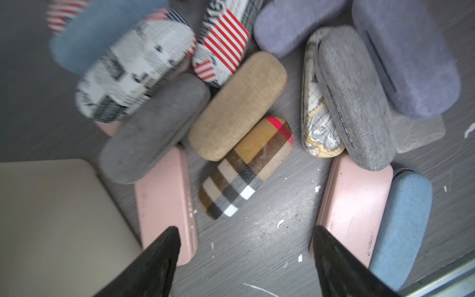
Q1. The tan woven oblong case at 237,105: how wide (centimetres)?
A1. 6 centimetres wide.

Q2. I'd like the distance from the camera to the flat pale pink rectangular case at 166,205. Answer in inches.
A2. 9 inches or so.

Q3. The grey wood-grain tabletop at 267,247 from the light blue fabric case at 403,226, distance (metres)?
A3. Looks like 0.19 metres.

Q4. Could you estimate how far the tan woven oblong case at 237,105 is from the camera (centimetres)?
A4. Depth: 21 centimetres.

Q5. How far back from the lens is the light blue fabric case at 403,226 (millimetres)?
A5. It's about 225 millimetres away.

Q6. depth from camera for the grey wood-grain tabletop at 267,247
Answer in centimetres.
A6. 26 centimetres, roughly.

